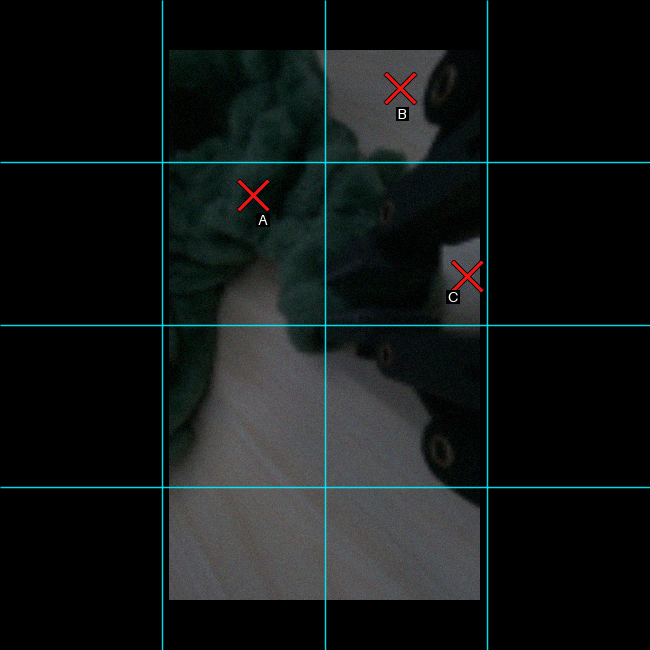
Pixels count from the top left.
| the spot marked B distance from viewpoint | 139 mm |
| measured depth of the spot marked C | 109 mm |
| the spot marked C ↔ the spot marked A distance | 86 mm |
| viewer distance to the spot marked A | 101 mm |
